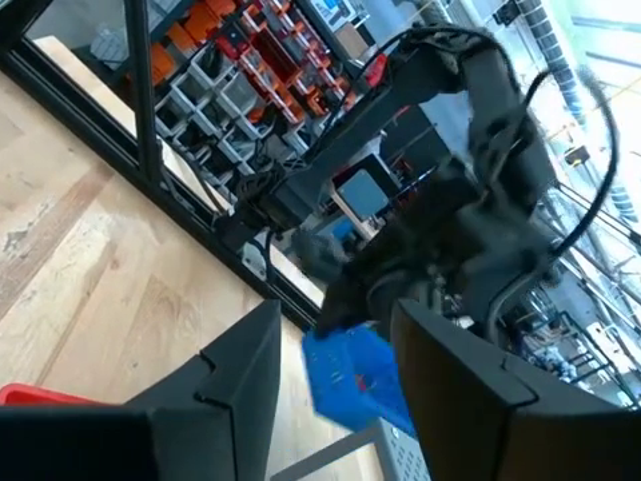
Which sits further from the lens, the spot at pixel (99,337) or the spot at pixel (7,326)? the spot at pixel (99,337)
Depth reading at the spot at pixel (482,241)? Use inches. 12.8 inches
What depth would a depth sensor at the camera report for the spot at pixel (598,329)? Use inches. 188.2 inches
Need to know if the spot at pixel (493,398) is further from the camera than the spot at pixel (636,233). no
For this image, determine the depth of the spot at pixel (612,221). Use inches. 189.8 inches
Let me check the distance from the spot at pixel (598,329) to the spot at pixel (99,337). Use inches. 216.7 inches
